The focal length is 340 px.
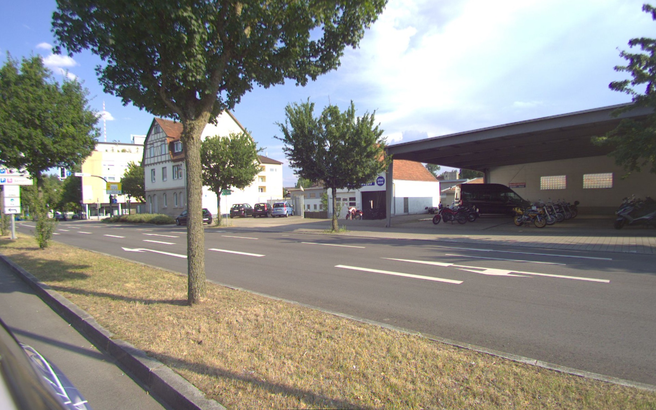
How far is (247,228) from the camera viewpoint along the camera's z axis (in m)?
25.0

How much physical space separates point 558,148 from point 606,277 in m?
18.3

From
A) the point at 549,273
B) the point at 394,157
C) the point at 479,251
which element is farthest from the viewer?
the point at 394,157

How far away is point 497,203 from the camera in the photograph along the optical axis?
26.6 meters

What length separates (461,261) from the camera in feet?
29.5

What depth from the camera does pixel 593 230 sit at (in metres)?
15.4

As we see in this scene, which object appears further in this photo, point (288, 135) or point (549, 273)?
point (288, 135)

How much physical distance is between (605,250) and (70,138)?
711 inches

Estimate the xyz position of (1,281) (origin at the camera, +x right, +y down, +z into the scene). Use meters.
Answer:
(-6.91, 1.63, 7.34)

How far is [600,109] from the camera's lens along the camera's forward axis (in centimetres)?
1413

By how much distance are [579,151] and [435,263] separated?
73.8 feet

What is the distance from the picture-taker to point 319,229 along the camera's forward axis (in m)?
21.8

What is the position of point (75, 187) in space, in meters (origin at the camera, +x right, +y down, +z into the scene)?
(-56.31, -3.75, 77.53)

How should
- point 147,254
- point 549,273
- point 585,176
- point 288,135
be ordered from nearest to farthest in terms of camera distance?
point 549,273
point 147,254
point 288,135
point 585,176

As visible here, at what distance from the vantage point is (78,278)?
22.0 ft

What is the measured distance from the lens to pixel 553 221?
19.0 meters

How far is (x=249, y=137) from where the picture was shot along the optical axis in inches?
1067

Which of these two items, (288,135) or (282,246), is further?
(288,135)

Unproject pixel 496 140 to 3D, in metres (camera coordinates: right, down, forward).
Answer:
(10.39, -3.69, 20.38)

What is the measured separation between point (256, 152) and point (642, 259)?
22.9 meters

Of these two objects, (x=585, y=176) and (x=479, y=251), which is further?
(x=585, y=176)

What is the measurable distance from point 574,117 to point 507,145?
17.3 feet

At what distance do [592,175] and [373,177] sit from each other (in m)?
23.7
